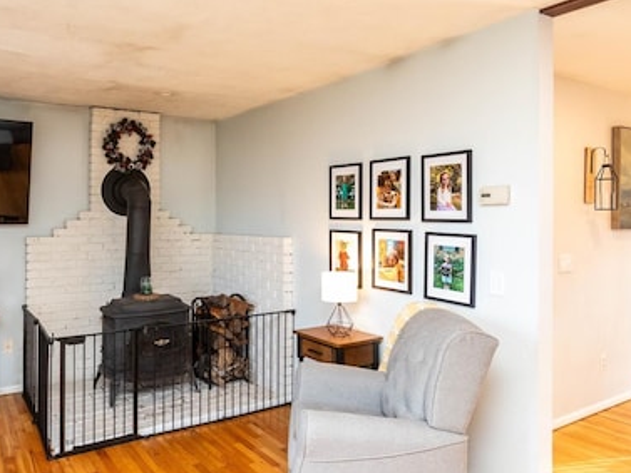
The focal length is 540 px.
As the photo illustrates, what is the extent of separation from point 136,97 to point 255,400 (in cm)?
261

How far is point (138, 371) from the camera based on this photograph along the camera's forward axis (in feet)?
12.4

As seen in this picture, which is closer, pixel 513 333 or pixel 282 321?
pixel 513 333

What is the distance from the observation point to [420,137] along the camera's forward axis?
331 cm

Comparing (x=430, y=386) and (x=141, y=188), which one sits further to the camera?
(x=141, y=188)

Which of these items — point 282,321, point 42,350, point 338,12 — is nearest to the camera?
point 338,12

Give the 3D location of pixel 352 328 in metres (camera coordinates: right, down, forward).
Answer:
(0.25, 0.65, 3.81)

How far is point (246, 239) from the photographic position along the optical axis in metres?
4.82

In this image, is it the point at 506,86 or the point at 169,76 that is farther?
the point at 169,76

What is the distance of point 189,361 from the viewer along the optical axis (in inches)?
168

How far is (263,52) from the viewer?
321cm

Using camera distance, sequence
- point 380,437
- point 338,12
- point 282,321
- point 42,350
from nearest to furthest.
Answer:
point 380,437 < point 338,12 < point 42,350 < point 282,321

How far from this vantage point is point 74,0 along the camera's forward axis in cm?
237

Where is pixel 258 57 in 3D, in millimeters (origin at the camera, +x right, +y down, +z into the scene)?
(-357, -1074, 3310)

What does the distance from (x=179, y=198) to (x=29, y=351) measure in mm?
1997

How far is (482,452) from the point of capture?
2.87 meters

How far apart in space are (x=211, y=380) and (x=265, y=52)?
2651 millimetres

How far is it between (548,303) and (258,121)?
2.97 metres

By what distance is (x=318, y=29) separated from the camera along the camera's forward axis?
286 centimetres

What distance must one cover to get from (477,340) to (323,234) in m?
1.90

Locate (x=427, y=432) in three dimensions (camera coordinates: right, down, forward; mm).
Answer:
(465, 830, 2296)

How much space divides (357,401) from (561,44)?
2318mm

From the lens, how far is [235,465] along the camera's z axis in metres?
3.06
